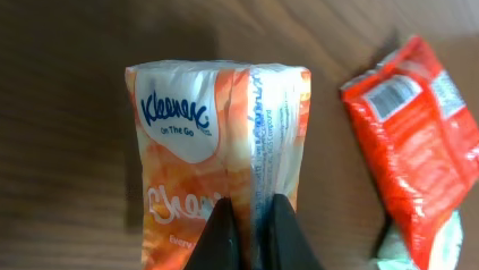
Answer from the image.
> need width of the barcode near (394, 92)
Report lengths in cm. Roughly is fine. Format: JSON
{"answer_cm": 2}
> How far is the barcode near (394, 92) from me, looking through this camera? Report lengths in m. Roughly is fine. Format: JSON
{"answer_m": 0.25}
